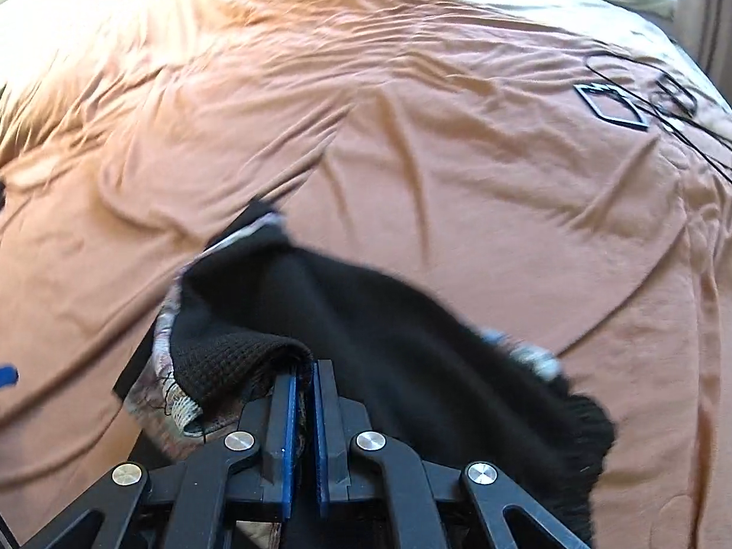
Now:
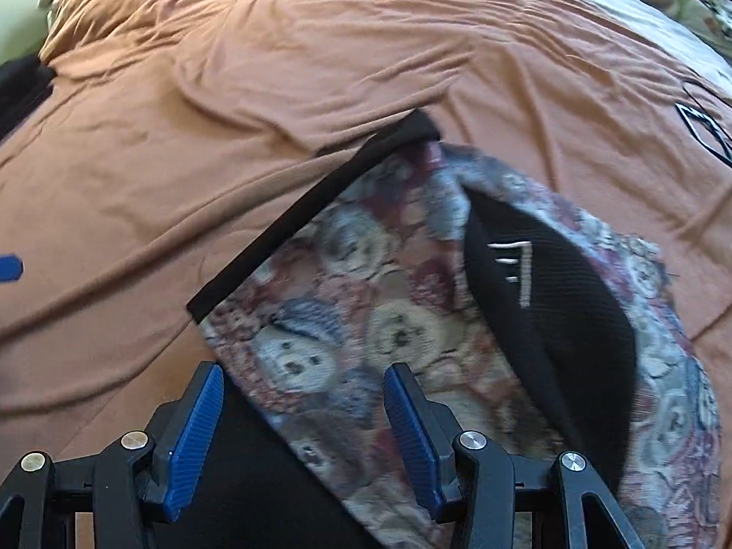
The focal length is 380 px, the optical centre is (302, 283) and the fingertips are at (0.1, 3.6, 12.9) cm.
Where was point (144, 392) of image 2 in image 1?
[103, 456]
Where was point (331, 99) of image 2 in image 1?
[223, 186]
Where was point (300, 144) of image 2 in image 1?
[195, 238]
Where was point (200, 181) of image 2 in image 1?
[125, 283]
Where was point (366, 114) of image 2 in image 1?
[250, 195]
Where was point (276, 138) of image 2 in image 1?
[176, 235]
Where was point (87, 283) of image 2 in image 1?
[52, 376]
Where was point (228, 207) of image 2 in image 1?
[142, 304]
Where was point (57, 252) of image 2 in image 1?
[26, 354]
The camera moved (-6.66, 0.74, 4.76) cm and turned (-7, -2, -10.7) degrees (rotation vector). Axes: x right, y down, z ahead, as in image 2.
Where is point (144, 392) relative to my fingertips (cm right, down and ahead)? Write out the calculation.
In image 1: (103, 456)
Lens distortion: too large to triangulate
Estimated depth ~ 19.8 cm
Right of the camera ~ -9.1 cm
Down from the camera ~ 6.3 cm
From the fingertips = (right, down, depth) - fingertips = (-9.1, 6.3, 19.8) - (0.1, 3.6, 12.9) = (-9.2, 2.7, 6.9) cm
Is that point where the fingertips would close? no
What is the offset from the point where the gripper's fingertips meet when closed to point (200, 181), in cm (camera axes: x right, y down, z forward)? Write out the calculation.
In image 1: (125, 283)
Lens distortion: too large to triangulate
Estimated depth ~ 26.5 cm
Right of the camera ~ -7.5 cm
Down from the camera ~ -7.4 cm
From the fingertips = (right, down, depth) - fingertips = (-7.5, -7.4, 26.5) - (0.1, 3.6, 12.9) = (-7.6, -11.0, 13.6) cm
Is that point where the fingertips would close? no
